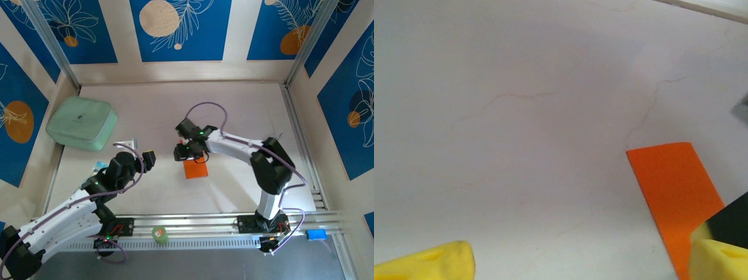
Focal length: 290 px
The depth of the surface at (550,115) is 33.0cm.
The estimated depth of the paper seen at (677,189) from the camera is 32.1cm.
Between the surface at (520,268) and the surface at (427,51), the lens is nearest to the surface at (520,268).
